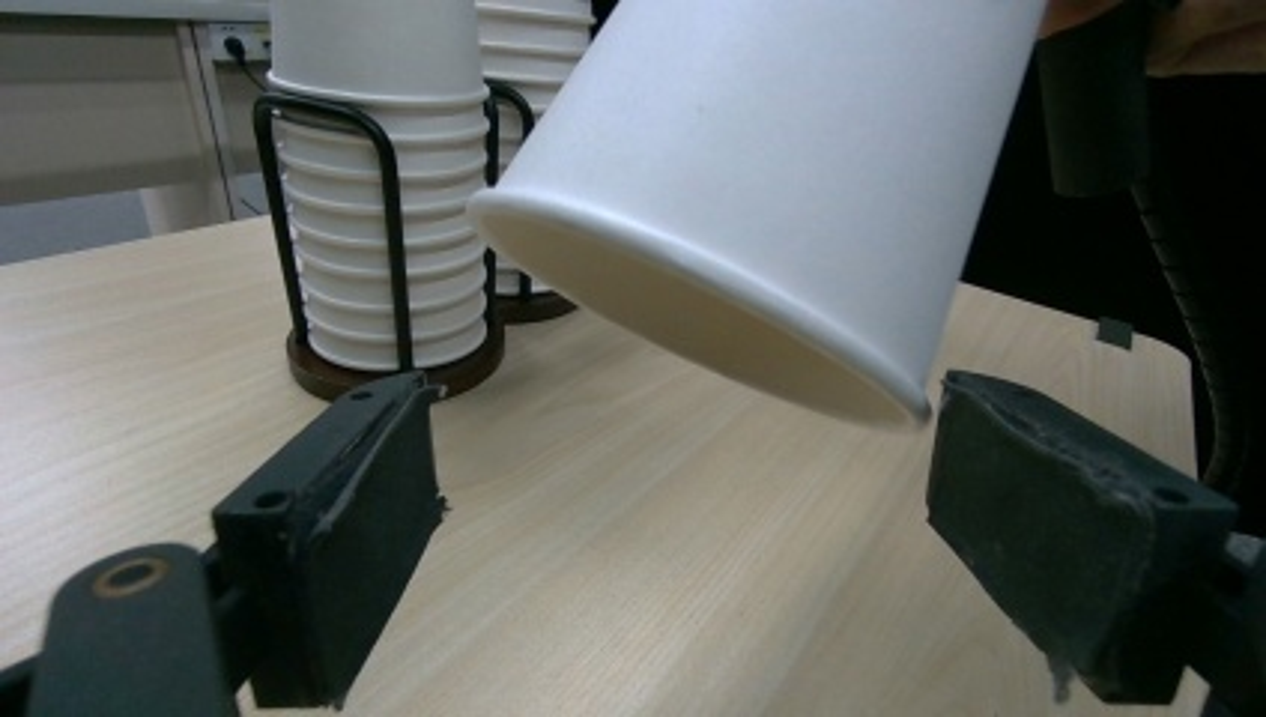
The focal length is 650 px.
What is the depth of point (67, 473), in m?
0.23
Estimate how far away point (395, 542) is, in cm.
8.3
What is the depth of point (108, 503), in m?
0.22
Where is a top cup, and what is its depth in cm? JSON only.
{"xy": [365, 52], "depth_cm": 22.3}
